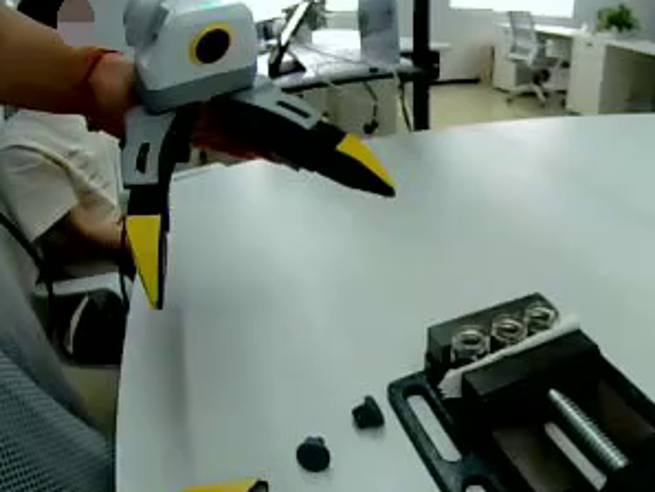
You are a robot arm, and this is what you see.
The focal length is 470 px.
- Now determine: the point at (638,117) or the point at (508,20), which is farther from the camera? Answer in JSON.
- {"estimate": "point at (508,20)"}
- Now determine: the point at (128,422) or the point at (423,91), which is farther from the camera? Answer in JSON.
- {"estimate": "point at (423,91)"}
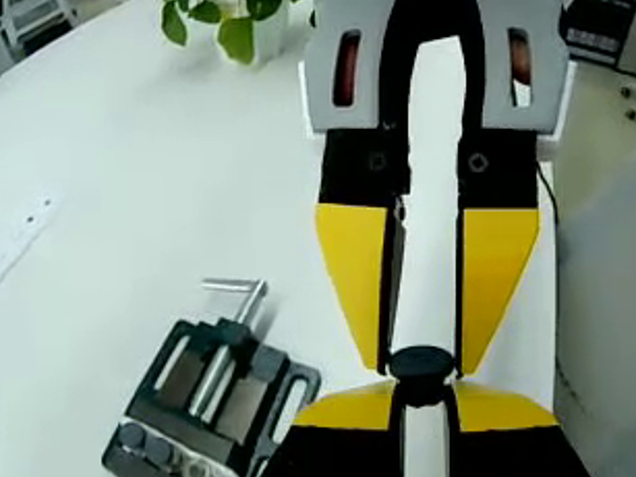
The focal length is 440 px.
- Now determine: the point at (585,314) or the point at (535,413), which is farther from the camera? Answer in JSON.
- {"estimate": "point at (585,314)"}
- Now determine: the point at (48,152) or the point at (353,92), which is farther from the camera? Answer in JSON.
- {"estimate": "point at (48,152)"}
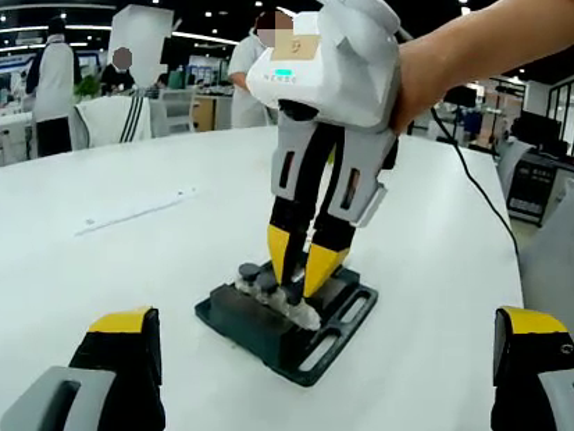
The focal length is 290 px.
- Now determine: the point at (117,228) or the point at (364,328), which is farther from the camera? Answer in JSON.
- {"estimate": "point at (117,228)"}
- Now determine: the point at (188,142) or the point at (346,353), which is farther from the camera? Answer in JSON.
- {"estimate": "point at (188,142)"}
